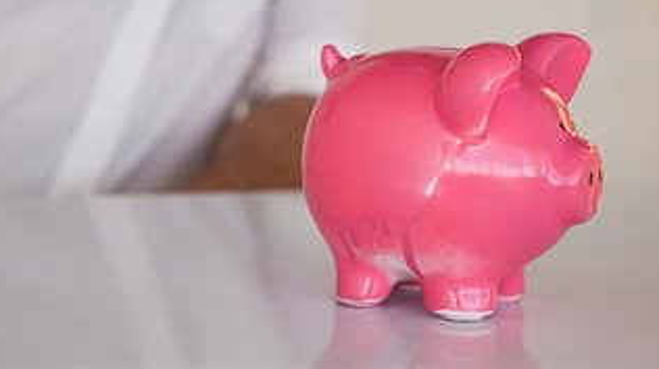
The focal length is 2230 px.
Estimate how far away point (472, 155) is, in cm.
113.5
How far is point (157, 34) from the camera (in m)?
1.87
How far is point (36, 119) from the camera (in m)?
1.86
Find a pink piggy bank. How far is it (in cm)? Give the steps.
Location: (449, 169)
Opposite edges: (324, 236), (589, 57)
Size in pixels = √((589 - 324)² + (236 - 57)²) = 320 px
Actual size ≈ 16.4 cm
Depth = focal length · actual size / size in pixels = 2230 · 16.4 / 320 = 114.3 cm
